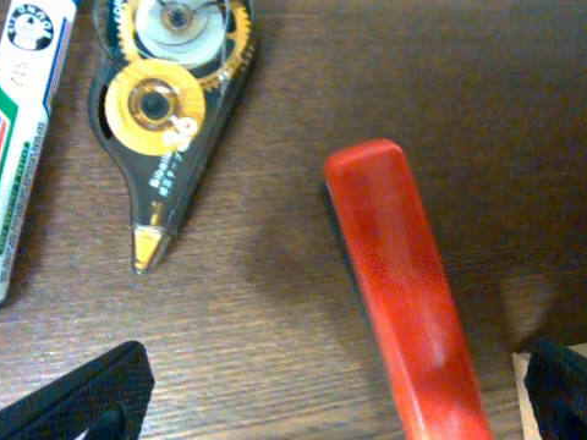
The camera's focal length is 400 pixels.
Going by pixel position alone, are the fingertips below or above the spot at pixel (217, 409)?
above

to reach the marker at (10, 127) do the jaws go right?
no

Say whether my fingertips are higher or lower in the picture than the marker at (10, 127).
lower

